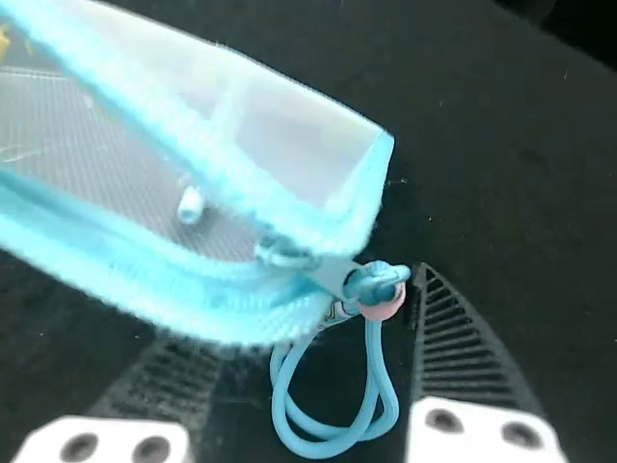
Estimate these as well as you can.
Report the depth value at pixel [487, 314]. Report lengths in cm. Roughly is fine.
22 cm.
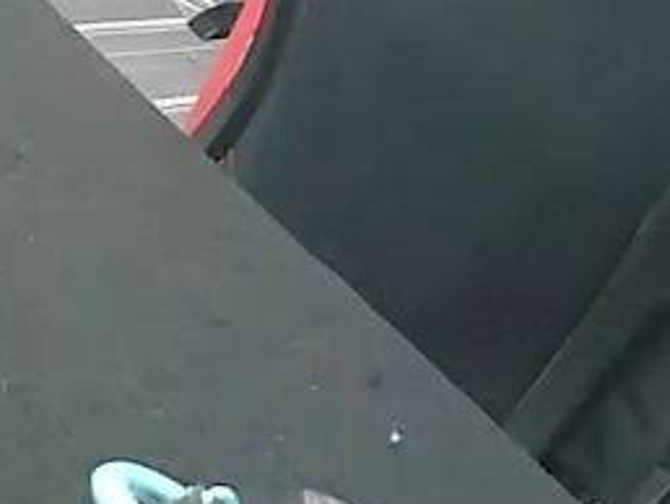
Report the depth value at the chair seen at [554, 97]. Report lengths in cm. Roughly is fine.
75 cm.
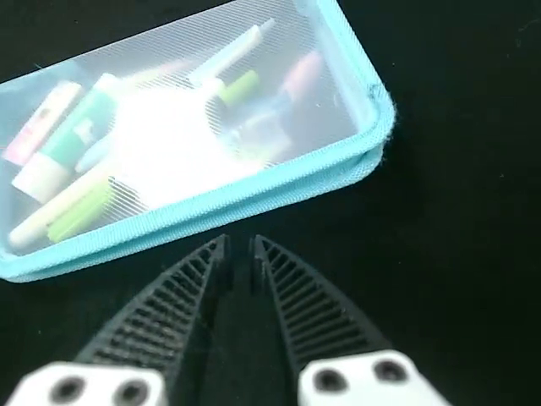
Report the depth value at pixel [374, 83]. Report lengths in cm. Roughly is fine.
20 cm.
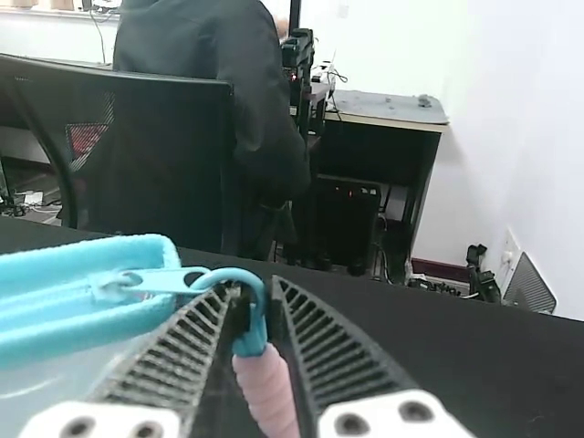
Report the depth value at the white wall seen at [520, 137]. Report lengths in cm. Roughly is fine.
130 cm.
